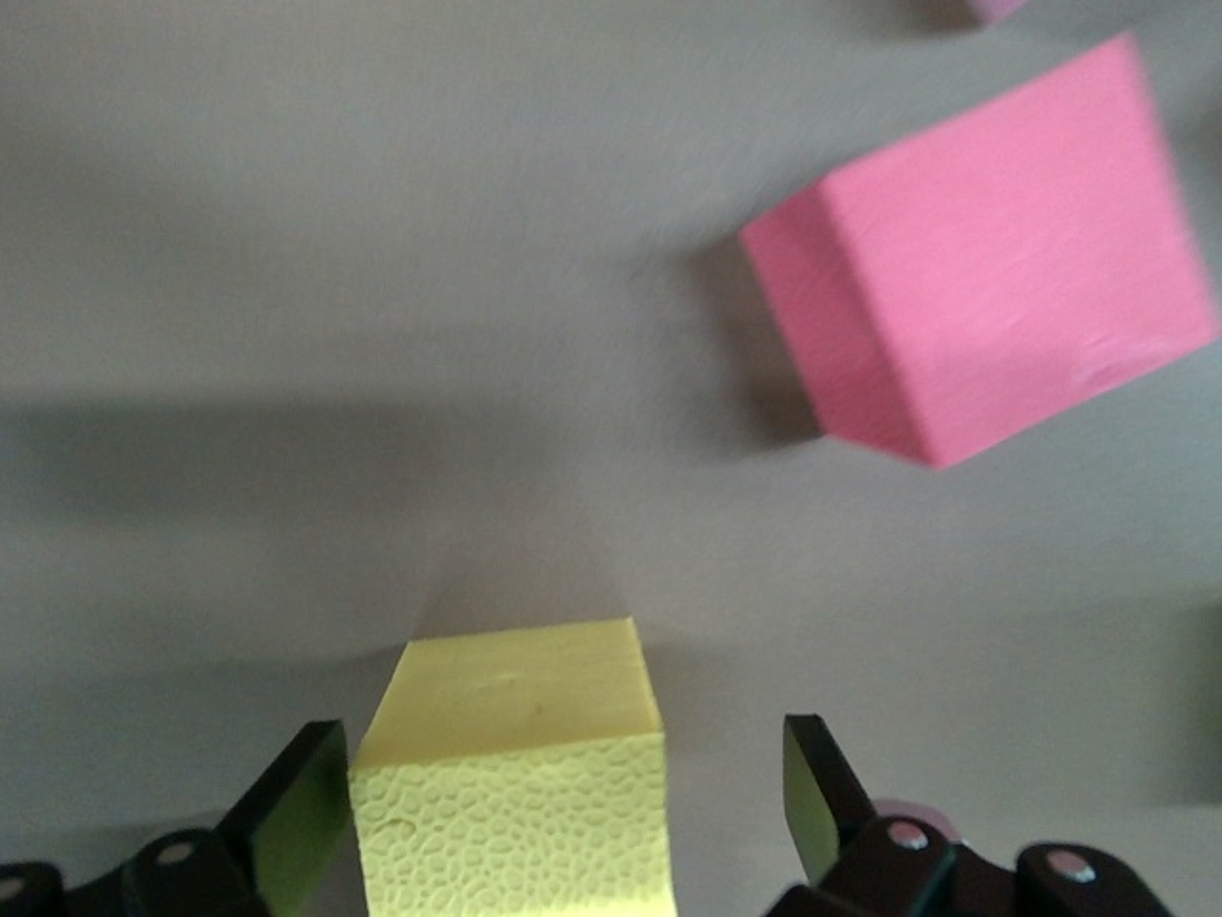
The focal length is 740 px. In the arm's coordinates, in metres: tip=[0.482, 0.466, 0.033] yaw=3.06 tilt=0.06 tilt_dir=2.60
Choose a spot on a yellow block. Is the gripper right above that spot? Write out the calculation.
Yellow block: pixel (516, 795)
Going straight down, the gripper lands at: (566, 730)
Offset right in the picture: about -0.008 m
Offset up in the picture: about 0.003 m
Picture right, in the arm's axes = (cos(yaw), sin(yaw)) = (cos(3.06), sin(3.06)) = (-0.997, 0.082)
Picture up, in the arm's axes = (-sin(yaw), cos(yaw)) = (-0.082, -0.997)
Move = offset right * picture right + offset up * picture up = -0.008 * (-0.997, 0.082) + 0.003 * (-0.082, -0.997) = (0.008, -0.004) m
Target = tip + move = (0.482, 0.466) + (0.008, -0.004) = (0.490, 0.462) m
Length of the move = sqrt(0.008^2 + (-0.004)^2) = 0.009 m
Lined up (within 0.02 m)? 0.009 < 0.02, so yes
